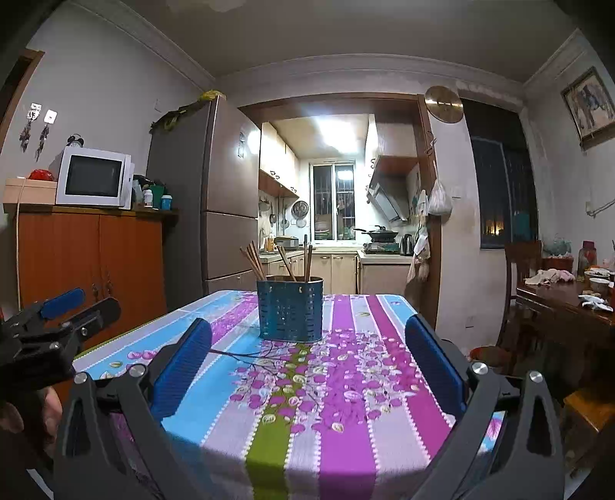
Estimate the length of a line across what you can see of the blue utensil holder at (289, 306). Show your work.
Real span ≈ 14.1 cm
Edge pixels: (259, 308), (322, 309)
Apparent span = √((322 - 259)² + (309 - 308)²) = 63 px
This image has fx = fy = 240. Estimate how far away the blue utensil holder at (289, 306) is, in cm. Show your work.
Distance from the camera = focal length · real span / apparent span = 240 · 14.1 / 63 = 53.7 cm
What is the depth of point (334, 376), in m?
0.362
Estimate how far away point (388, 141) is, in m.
1.797
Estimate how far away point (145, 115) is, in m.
1.132
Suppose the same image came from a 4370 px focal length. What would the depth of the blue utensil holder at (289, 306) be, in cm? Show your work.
Distance from the camera = focal length · real span / apparent span = 4370 · 14.1 / 63 = 978.0 cm
